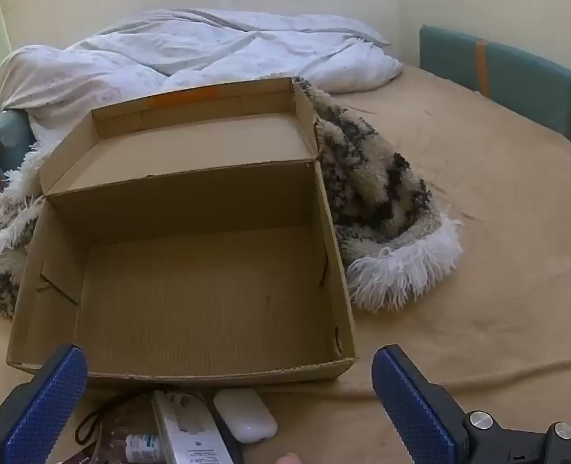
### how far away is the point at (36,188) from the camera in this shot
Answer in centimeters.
35.9cm

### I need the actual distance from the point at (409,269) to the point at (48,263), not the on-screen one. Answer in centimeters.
35.6cm

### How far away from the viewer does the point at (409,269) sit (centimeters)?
32.1cm

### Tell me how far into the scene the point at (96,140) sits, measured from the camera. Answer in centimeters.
41.7cm

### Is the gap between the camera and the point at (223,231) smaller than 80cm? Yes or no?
yes

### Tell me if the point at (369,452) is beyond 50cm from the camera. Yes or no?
no

